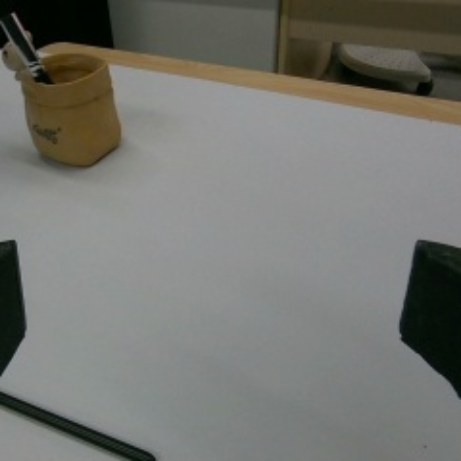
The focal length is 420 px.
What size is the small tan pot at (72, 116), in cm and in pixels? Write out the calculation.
Physical size ≈ 10.4 cm
Opposite edges: (59, 54), (81, 165)
Apparent size = √((81 - 59)² + (165 - 54)²) = 113 px
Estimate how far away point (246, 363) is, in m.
0.215
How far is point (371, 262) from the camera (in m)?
0.258
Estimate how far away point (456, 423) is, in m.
0.184
